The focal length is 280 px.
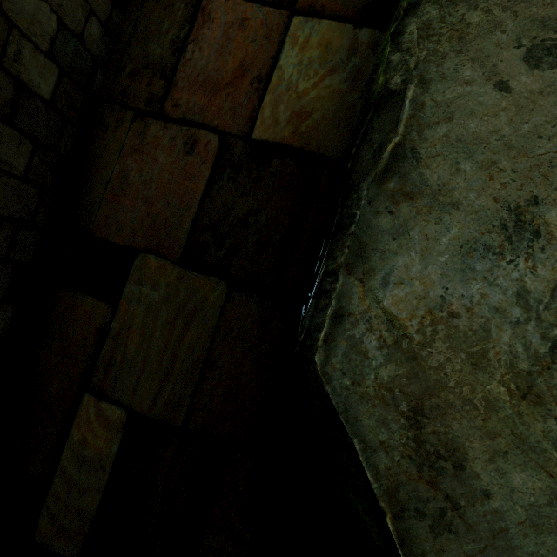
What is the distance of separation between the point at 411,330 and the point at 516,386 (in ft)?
1.62

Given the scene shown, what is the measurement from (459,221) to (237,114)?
1873mm

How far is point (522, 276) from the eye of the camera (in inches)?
50.9

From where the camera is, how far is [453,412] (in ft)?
4.31

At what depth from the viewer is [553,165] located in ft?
4.29

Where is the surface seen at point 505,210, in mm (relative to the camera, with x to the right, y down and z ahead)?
(1091, -329, 1340)

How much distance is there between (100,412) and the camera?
2.16m

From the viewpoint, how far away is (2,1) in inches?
65.2

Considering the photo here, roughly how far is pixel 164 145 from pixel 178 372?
1854 mm

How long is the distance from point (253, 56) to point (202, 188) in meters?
1.20

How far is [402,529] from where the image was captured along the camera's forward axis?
132cm

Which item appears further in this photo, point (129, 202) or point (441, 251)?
point (129, 202)

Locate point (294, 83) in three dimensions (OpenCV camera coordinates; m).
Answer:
(0.13, -1.60, 2.28)

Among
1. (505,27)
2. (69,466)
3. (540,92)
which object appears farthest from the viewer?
(69,466)

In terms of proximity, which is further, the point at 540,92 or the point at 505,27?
the point at 505,27

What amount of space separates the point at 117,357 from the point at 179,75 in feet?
7.87

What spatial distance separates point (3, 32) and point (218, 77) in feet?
4.41

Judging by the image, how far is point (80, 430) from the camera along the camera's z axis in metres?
2.16

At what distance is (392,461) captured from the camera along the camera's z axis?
1354mm

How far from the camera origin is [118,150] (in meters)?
2.36

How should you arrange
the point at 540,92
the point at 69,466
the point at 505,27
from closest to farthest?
the point at 540,92
the point at 505,27
the point at 69,466

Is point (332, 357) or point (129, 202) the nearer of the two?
point (332, 357)

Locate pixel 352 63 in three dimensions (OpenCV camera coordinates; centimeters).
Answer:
(59, -173, 225)
